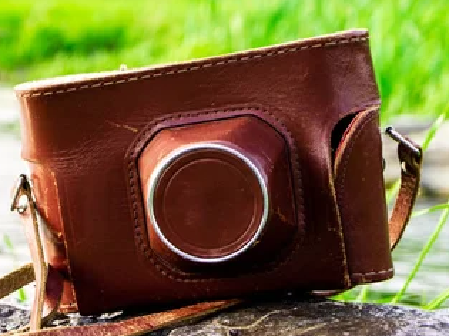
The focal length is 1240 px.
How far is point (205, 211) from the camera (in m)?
0.499
